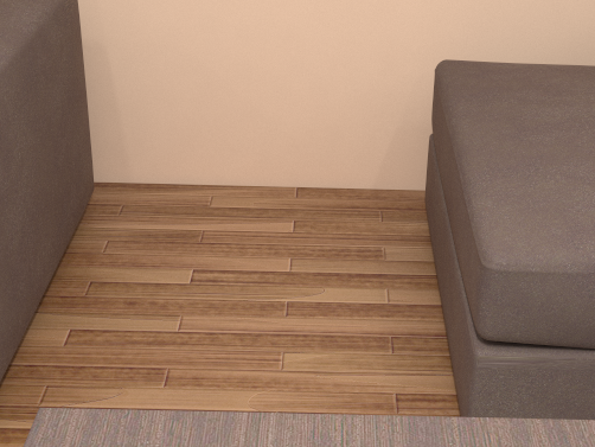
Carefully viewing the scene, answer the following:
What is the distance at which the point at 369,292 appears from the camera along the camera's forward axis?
9.93 ft

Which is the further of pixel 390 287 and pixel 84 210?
pixel 84 210

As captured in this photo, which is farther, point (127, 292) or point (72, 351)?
point (127, 292)

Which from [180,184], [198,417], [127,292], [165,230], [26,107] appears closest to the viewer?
[198,417]

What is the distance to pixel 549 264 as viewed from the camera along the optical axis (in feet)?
6.93

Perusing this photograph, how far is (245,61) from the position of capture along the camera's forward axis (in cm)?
347

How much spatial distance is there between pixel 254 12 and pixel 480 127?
104 centimetres

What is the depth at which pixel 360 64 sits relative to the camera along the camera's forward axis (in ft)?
11.4

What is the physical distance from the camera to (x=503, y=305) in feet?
7.06

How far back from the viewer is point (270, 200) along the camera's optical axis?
3.57 meters

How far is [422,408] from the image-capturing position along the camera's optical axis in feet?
8.30

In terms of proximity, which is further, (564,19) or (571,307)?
(564,19)

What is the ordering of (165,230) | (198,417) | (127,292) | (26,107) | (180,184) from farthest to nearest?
1. (180,184)
2. (165,230)
3. (127,292)
4. (26,107)
5. (198,417)

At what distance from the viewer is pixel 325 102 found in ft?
11.6

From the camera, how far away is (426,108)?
11.6 feet

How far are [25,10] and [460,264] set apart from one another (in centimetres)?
134

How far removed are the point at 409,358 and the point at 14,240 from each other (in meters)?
1.03

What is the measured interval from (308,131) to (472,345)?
1481mm

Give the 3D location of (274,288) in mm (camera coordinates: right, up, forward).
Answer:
(-66, -189, 3038)

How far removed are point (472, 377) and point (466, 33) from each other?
1.51 meters

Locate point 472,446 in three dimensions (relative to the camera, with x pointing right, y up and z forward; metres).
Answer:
(0.26, -0.33, 1.52)

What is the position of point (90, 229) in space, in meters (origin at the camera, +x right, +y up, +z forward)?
(-0.65, -0.02, 3.36)

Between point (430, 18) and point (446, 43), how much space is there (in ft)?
0.32
